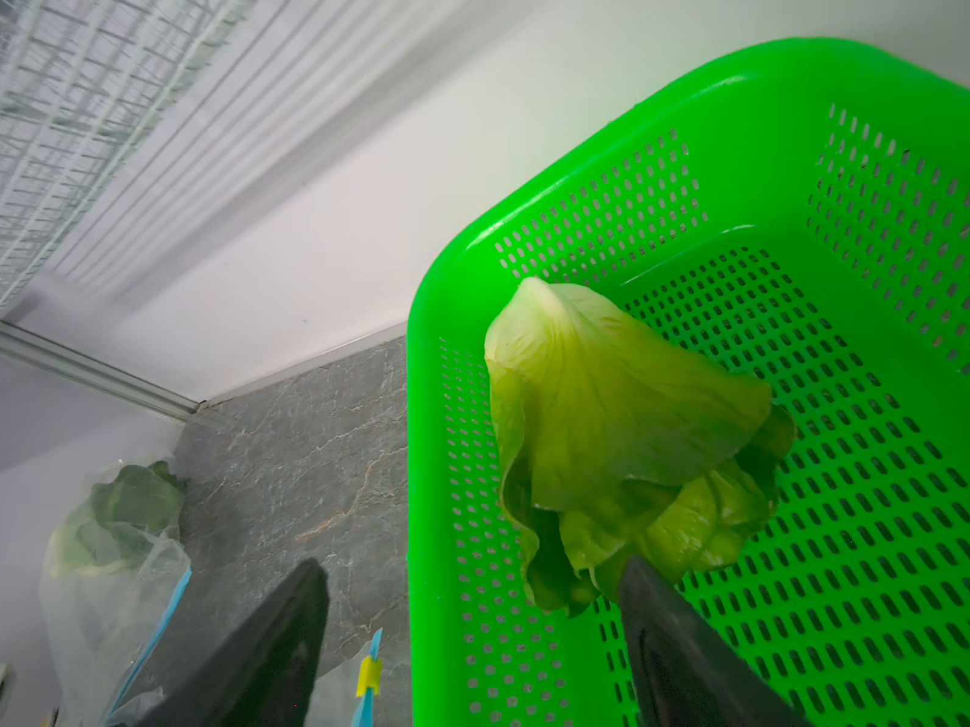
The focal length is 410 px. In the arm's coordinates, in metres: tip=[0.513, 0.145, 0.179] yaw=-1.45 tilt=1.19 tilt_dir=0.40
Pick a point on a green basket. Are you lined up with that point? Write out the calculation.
Green basket: at (808, 210)
Where the gripper would land if lowered vertically: (657, 637)
Offset right in the picture: about 0.137 m
Offset up in the picture: about 0.183 m
Picture right, in the arm's axes = (cos(yaw), sin(yaw)) = (cos(-1.45), sin(-1.45)) = (0.121, -0.993)
Picture up, in the arm's axes = (-sin(yaw), cos(yaw)) = (0.993, 0.121)
Move = offset right * picture right + offset up * picture up = 0.137 * (0.121, -0.993) + 0.183 * (0.993, 0.121) = (0.198, -0.114) m
Target = tip + move = (0.513, 0.145) + (0.198, -0.114) = (0.711, 0.031) m
Distance to move = sqrt(0.198^2 + (-0.114)^2) = 0.228 m
Lined up (within 0.02 m)? 0.228 >= 0.02, so no
